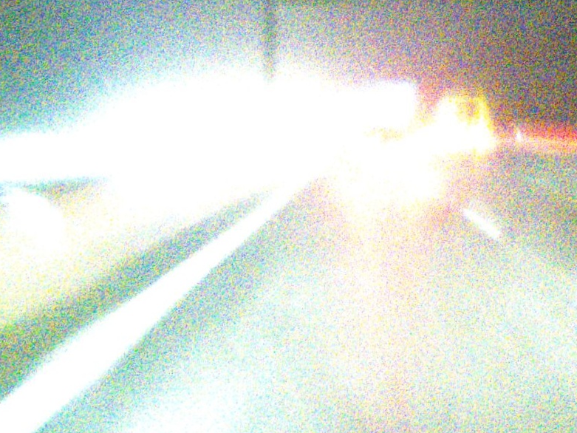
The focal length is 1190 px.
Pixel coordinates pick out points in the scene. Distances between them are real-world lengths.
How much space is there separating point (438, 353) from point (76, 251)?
17.0ft

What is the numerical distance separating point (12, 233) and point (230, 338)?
97.2 inches

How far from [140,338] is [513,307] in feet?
10.8

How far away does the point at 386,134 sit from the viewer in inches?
1182

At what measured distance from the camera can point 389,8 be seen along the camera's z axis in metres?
53.8

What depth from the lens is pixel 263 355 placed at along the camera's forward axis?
8115mm

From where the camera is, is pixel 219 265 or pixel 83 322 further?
pixel 219 265

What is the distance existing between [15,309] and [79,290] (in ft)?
6.45

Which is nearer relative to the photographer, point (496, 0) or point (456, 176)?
point (456, 176)

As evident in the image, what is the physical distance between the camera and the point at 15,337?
8772mm

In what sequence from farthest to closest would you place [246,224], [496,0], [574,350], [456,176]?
[496,0] → [456,176] → [246,224] → [574,350]

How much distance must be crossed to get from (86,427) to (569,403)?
262 cm

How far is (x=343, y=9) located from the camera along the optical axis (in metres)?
53.8

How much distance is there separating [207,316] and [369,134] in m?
20.5

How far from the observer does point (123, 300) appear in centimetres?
1087

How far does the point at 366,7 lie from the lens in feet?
177

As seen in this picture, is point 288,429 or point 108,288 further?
point 108,288

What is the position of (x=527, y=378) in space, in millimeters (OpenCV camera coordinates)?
(1478, 958, 7379)

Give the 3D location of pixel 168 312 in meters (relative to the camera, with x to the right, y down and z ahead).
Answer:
(-0.99, 0.76, 10.15)

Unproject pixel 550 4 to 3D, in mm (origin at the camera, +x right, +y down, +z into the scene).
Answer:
(11998, -9243, 53404)

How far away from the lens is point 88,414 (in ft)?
21.4

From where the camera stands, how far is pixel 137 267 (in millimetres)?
13231

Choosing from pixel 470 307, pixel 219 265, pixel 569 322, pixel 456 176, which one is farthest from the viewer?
pixel 456 176
